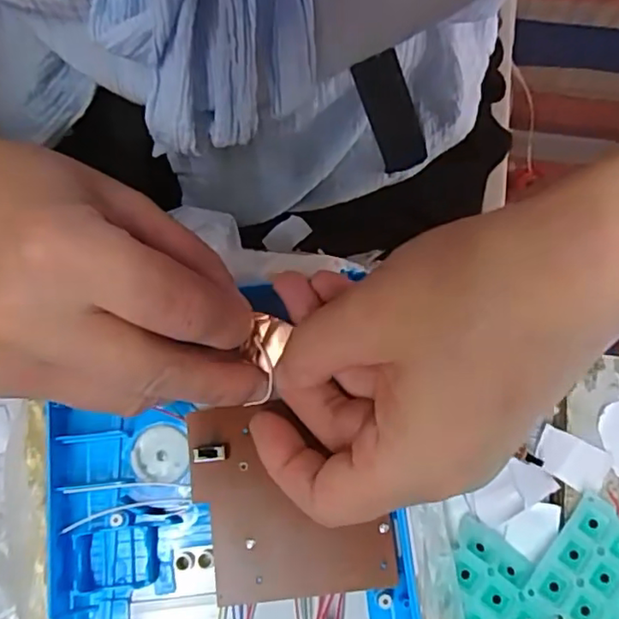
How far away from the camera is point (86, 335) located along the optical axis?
0.576ft

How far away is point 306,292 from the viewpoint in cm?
22.5

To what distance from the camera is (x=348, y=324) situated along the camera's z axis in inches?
6.96

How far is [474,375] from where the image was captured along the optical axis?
157mm

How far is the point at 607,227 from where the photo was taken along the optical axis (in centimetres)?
15.4

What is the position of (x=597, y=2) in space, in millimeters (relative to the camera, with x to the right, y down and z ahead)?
(381, -406, 827)

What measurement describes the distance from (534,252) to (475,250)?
0.048ft

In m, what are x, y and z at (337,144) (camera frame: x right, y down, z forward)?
(0.015, -0.092, 0.342)

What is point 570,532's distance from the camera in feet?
0.801

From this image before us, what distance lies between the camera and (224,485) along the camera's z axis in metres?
0.228

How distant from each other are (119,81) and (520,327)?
20.0 cm

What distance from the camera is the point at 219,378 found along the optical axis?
205 mm

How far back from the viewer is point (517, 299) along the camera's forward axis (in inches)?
6.10

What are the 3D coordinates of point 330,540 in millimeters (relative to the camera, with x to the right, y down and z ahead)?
(7, 89, 225)
